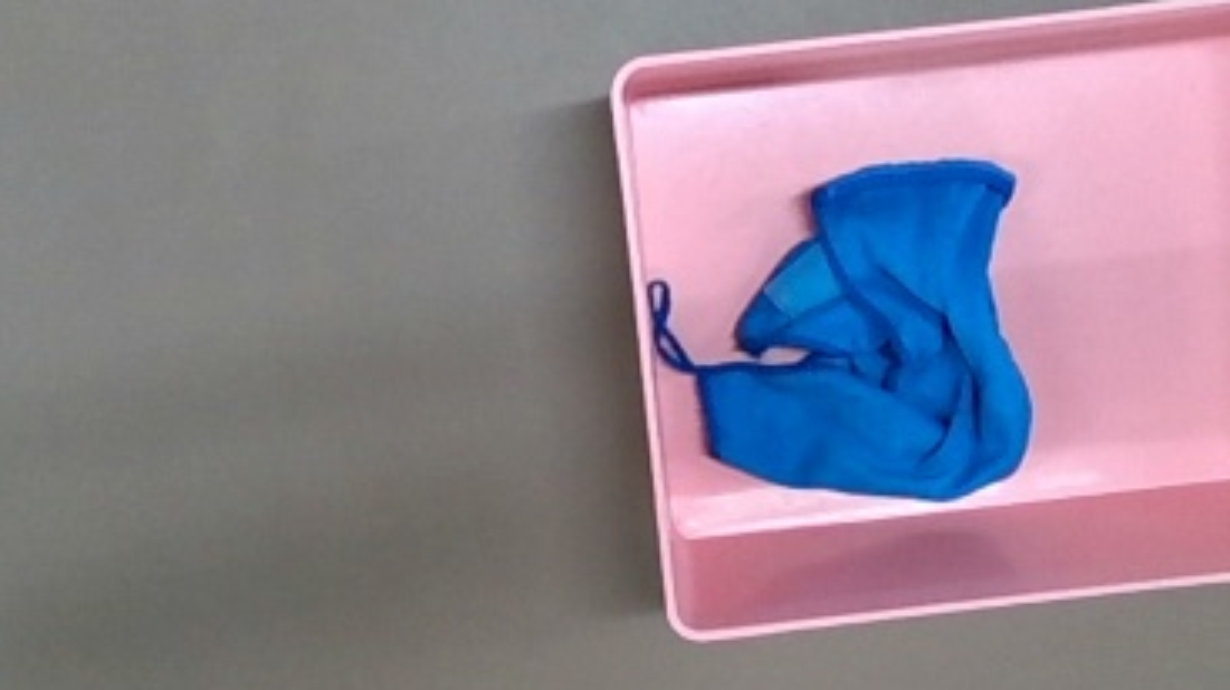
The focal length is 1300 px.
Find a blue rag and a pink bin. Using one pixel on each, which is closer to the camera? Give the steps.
Blue rag: pixel (883, 350), depth ≈ 61.0 cm
Pink bin: pixel (1010, 587), depth ≈ 55.3 cm
Comparison: 55.3 < 61.0
Closer to the camera: pink bin
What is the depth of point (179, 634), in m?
0.649
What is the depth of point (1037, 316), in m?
0.624
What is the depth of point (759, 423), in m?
0.619
